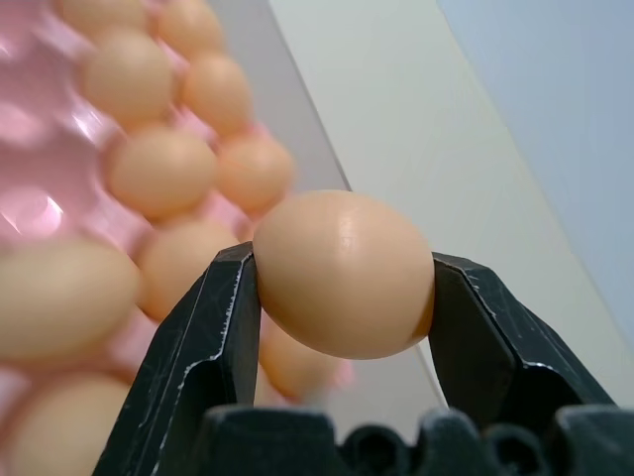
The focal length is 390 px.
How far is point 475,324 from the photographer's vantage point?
7.0cm

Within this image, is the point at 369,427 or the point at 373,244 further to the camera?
the point at 373,244

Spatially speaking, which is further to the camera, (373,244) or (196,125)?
(196,125)

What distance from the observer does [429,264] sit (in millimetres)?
89

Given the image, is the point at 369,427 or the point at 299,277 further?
the point at 299,277

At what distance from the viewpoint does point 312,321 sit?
83 millimetres

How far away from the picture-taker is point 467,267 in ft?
0.27

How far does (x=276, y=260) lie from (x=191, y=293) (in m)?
0.02

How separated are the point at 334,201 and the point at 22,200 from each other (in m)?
0.11

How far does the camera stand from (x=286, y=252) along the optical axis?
0.279 ft

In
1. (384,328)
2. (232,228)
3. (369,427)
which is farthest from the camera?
(232,228)

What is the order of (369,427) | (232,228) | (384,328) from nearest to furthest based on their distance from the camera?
(369,427) → (384,328) → (232,228)

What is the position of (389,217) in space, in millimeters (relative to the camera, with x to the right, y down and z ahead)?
(18, -5, 92)

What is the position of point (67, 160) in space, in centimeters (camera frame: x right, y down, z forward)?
(-9.4, -3.0, 14.9)

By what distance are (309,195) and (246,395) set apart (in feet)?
0.15

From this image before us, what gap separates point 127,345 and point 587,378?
11.8 cm

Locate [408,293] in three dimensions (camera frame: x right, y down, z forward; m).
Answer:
(0.021, 0.012, 0.083)

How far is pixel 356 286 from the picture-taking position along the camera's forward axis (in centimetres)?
8.0

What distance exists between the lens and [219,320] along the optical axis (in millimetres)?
66

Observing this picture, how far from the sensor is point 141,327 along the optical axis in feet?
0.41

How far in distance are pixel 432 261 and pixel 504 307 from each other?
2.3cm

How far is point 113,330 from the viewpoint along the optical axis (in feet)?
0.39
